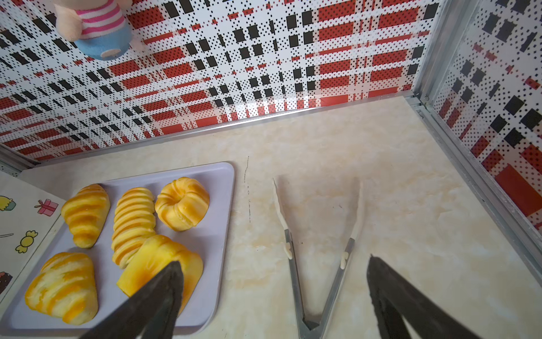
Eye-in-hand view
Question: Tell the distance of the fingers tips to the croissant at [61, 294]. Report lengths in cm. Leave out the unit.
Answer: 40

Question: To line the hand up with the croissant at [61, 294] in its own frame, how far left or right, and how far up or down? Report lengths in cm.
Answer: 32 to the left / 20 down

